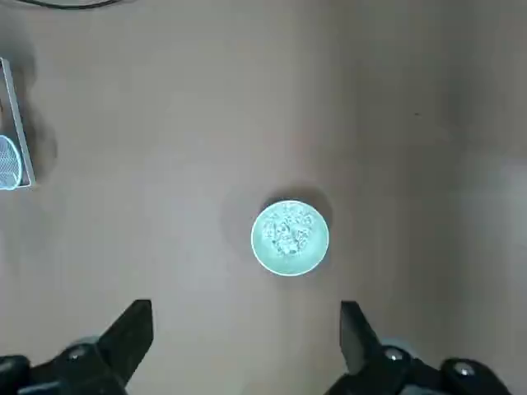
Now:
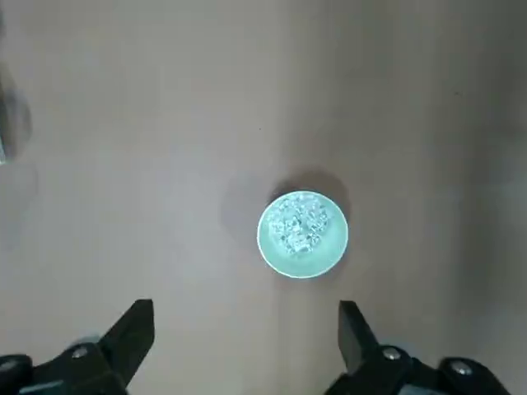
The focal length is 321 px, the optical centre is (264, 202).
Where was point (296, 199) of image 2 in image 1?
[284, 208]
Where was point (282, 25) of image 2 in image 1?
[268, 63]
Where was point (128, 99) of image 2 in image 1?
[140, 128]
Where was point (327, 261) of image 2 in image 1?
[312, 260]
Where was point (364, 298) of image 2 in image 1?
[347, 293]
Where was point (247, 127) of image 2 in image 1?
[240, 148]
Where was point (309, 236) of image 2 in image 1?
[296, 240]
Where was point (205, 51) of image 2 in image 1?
[204, 86]
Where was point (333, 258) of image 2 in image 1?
[317, 258]
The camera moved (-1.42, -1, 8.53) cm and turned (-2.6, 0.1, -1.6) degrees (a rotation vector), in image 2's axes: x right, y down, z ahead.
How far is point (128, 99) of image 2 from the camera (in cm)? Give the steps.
In image 1: (140, 128)
Lens distortion: small
Corrected for the turn = (140, 128) rotated by (2.6, -0.1, 1.6) degrees = (140, 109)
Disparity in x = 140 - 128 = 12 px
Pixels from centre = 140 - 264 = -124 px
Depth = (focal length * move right - pixels from centre * move ahead) / disparity = (321 * (-1.42) - (-124) * 8.53) / 12 = (-455.82 - (-1057.72)) / 12 = 601.9 / 12 = 50.2 cm
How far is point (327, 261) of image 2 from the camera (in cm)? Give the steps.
In image 1: (312, 260)
Lens distortion: small
Corrected for the turn = (312, 260) rotated by (2.6, -0.1, 1.6) degrees = (310, 246)
Disparity in x = 310 - 327 = -17 px
Pixels from centre = 310 - 264 = 46 px
Depth = (focal length * move right - pixels from centre * move ahead) / disparity = (321 * (-1.42) - 46 * 8.53) / (-17) = (-455.82 - 392.38) / (-17) = -848.2 / (-17) = 49.9 cm
